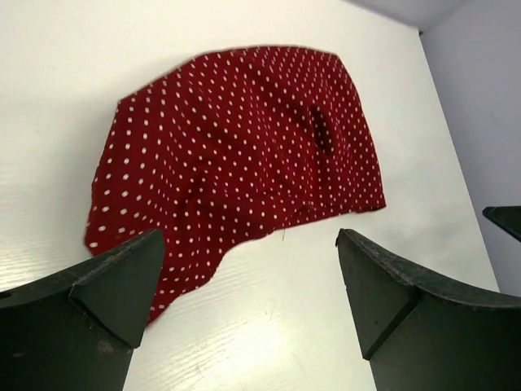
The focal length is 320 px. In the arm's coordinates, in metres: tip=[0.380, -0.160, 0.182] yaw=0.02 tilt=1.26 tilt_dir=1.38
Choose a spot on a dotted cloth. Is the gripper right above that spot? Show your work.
Dotted cloth: pixel (247, 144)
Going straight down, the gripper lands at: (154, 267)
Offset right in the image ≈ 0.070 m
Offset up in the image ≈ 0.122 m
Image right, in the arm's axes = (cos(yaw), sin(yaw)) = (cos(0.02), sin(0.02)) = (1.000, 0.020)
Image up, in the arm's axes = (-sin(yaw), cos(yaw)) = (-0.020, 1.000)
Move = offset right × image right + offset up × image up = 0.070 × (1.000, 0.020) + 0.122 × (-0.020, 1.000) = (0.068, 0.123) m
New position = tip + move = (0.380, -0.160) + (0.068, 0.123) = (0.448, -0.037) m
Distance to move = √(0.068² + 0.123²) = 0.141 m
Lined up (within 0.02 m)? 0.141 ≥ 0.02, so no
